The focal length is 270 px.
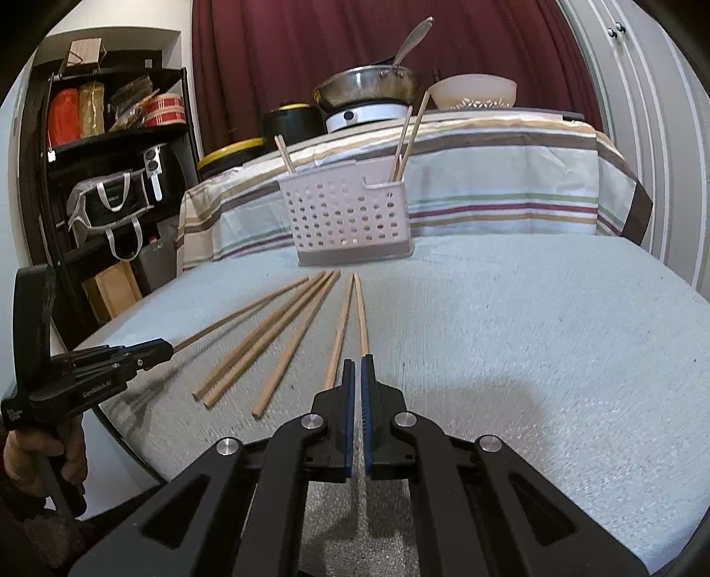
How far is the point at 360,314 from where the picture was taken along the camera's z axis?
0.802ft

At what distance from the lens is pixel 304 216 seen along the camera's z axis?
39.2 centimetres

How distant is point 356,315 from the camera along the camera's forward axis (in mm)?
248

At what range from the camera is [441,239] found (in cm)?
42.0

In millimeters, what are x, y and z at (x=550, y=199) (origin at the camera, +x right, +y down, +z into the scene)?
(373, -194, 401)

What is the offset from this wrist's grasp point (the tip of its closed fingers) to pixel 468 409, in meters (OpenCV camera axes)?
(0.060, 0.023, 0.001)

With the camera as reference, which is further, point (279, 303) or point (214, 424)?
point (279, 303)

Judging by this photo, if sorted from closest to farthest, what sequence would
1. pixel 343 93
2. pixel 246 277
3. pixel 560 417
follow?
pixel 560 417 < pixel 246 277 < pixel 343 93

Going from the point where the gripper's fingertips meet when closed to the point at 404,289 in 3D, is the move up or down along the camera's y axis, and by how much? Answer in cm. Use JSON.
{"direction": "up", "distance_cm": 4.7}

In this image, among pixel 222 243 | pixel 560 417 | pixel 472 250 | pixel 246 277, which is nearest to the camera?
pixel 560 417

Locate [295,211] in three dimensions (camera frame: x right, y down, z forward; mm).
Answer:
(-94, -134, 392)

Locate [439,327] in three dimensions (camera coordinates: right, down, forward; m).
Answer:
(0.065, 0.021, 0.206)

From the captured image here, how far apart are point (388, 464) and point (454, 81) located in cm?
67.2

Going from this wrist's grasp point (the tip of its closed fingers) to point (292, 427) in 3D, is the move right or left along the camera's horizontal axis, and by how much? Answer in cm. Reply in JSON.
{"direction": "left", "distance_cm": 2.1}

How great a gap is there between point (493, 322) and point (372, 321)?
0.101m

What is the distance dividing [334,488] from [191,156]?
1.384 metres

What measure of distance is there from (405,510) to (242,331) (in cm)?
23.0

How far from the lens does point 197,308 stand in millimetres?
350

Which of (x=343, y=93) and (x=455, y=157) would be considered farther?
(x=343, y=93)

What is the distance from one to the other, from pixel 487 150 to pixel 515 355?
0.440 metres

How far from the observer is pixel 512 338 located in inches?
6.77

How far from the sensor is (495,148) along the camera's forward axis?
0.411m

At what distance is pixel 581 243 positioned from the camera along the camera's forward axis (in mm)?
303

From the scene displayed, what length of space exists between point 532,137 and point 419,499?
1.887ft

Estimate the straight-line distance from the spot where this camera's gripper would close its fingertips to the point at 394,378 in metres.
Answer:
0.045

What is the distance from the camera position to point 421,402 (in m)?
0.143

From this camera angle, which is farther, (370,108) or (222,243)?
(222,243)
